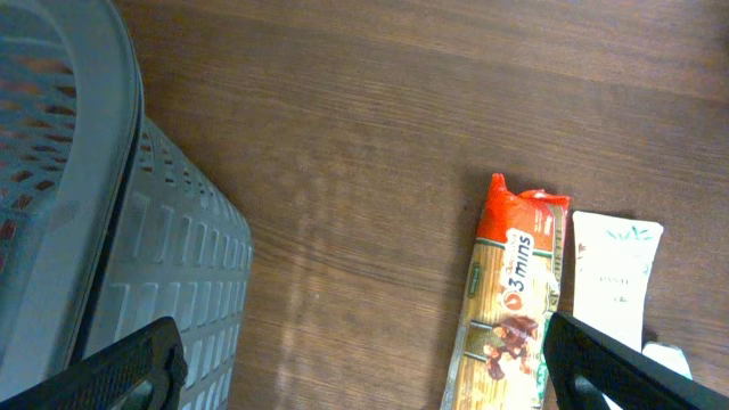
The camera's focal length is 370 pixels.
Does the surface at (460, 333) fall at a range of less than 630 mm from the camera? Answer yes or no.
Yes.

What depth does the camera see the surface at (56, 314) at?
85 mm.

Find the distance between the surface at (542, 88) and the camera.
411 mm.

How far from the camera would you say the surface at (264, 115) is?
418 mm.

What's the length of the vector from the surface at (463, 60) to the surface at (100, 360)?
435 mm.

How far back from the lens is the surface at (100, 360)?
69 mm.

